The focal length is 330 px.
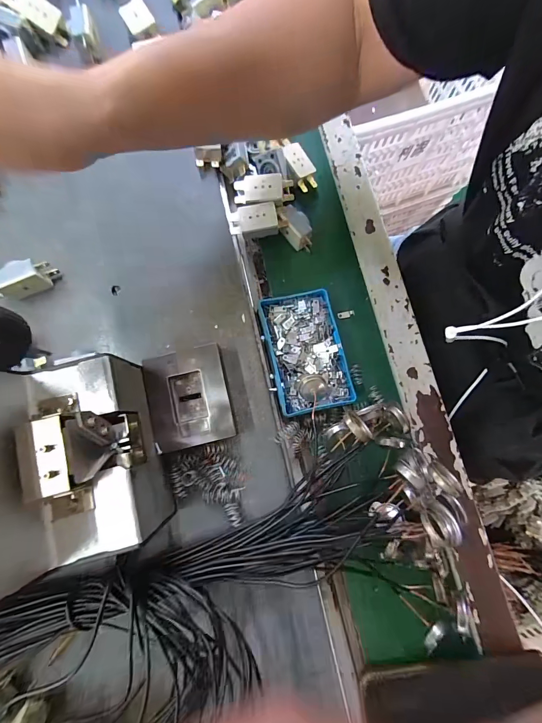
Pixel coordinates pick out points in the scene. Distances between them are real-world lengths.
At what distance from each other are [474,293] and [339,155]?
0.703 ft

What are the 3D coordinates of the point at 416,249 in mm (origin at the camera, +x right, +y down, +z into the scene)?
(169, -131, 389)

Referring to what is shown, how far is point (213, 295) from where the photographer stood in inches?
12.71

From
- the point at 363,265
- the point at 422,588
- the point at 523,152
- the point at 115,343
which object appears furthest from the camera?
the point at 363,265

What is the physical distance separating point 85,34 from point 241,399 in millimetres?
392

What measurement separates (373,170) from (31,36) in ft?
1.858

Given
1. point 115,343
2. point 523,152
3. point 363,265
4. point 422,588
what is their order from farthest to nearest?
point 363,265 > point 115,343 > point 422,588 > point 523,152

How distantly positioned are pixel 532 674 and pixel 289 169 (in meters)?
0.503

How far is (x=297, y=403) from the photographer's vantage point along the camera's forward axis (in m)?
0.315

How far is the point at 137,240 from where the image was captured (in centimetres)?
32.7

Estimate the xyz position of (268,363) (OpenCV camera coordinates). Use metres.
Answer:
(-0.002, 0.002, 0.320)

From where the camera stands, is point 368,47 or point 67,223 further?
point 67,223

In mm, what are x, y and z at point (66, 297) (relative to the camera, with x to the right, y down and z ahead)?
(-196, -61, 320)

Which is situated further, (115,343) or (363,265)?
(363,265)

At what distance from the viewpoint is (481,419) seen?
1.118 ft

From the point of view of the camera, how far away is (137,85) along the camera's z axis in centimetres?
18.2

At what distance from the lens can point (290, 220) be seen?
1.121 ft

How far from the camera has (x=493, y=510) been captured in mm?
763

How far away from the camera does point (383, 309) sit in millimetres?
351

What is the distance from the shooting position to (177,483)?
0.278 m

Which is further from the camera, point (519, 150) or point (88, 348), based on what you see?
point (88, 348)

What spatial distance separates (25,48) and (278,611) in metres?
0.579

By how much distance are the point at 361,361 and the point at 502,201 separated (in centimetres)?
17.6
